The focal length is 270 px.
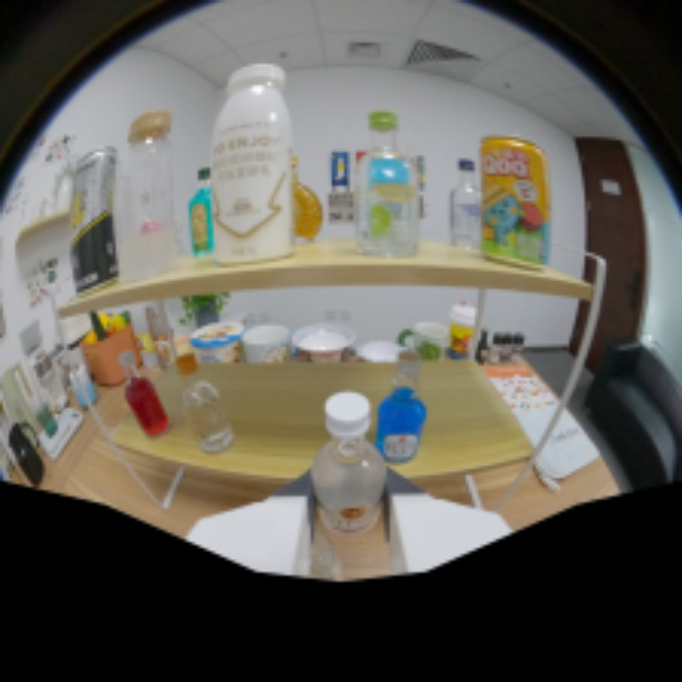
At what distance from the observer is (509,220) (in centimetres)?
12.8

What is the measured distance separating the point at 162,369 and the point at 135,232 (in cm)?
67.3

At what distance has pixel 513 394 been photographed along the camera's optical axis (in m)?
0.524

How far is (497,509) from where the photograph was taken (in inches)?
9.40

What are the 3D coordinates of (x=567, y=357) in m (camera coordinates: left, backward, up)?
(-2.359, -1.995, -0.155)

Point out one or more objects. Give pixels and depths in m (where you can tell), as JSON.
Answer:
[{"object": "red bottle", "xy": [144, 406], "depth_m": 0.211}, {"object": "glass jar", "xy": [147, 199]}, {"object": "blue bottle", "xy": [400, 421], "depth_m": 0.193}, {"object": "big white bottle", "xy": [254, 165], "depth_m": 0.117}, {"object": "small clear bottle", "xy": [348, 476]}, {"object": "green-capped bottle", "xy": [388, 187], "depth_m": 0.126}]

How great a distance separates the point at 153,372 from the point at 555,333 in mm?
3161

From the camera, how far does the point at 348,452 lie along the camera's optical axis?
95 mm

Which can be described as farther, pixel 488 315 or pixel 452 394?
pixel 488 315

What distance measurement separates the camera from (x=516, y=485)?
0.213 metres

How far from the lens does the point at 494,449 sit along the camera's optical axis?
21.3cm

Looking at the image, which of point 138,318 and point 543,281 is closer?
point 543,281

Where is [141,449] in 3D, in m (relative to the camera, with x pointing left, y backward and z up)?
(0.218, -0.210, -0.116)

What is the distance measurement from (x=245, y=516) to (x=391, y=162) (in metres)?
0.182

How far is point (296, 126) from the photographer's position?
143.0 centimetres

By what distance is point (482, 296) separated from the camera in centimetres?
32.5

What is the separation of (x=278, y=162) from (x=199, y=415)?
20.0cm

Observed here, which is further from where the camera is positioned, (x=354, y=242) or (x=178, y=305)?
(x=178, y=305)
